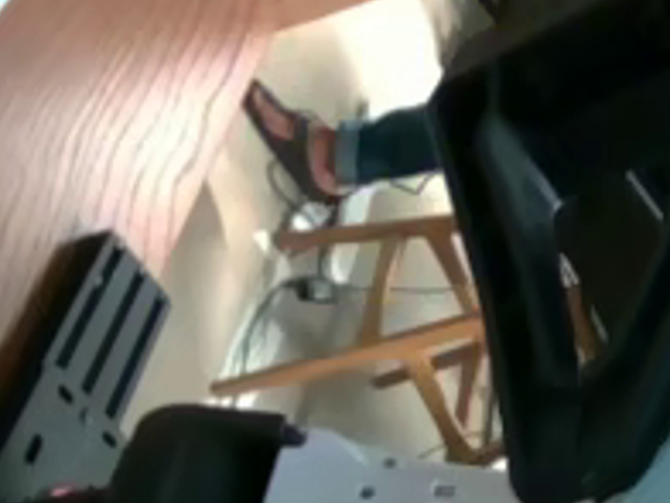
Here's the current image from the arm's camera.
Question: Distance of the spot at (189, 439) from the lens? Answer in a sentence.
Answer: Measured from the camera, the spot at (189, 439) is 0.447 metres away.

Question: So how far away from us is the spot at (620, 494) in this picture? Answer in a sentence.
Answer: The depth of the spot at (620, 494) is 0.110 metres.

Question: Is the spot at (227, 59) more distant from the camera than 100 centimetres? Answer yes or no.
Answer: No

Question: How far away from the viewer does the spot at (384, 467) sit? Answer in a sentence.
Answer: The distance from the camera to the spot at (384, 467) is 0.440 metres.

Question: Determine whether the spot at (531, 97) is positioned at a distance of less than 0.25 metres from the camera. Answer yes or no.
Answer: Yes

